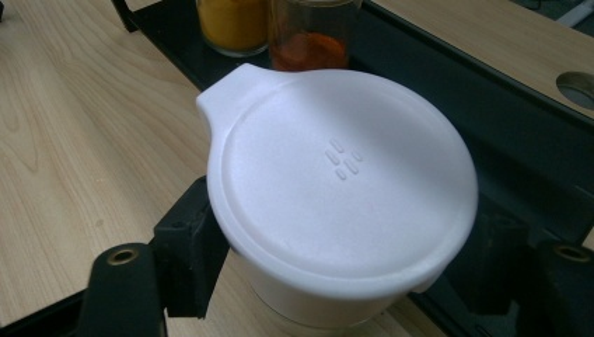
Prompt: Is the spot at column 577, row 186 at less than 0.12 m from the camera?
(A) No
(B) Yes
Response: A

Prompt: what is distance of the spot at column 261, row 38 to the camera
(A) 0.25 m
(B) 0.48 m
Response: A

Prompt: Is the spot at column 20, row 16 or the spot at column 59, row 146 the nearer one?
(A) the spot at column 20, row 16
(B) the spot at column 59, row 146
Response: B

Prompt: Is the spot at column 258, row 186 set back farther from the camera than the spot at column 17, row 14?
(A) Yes
(B) No
Response: B

Prompt: Guess how far the spot at column 88, row 177 is from the lens.
(A) 0.21 m
(B) 0.33 m
(C) 0.51 m
(D) 0.78 m
Response: A

Prompt: How far off is the spot at column 261, row 38 from the spot at column 59, row 146?
(A) 0.37 m
(B) 0.18 m
(C) 0.77 m
Response: B

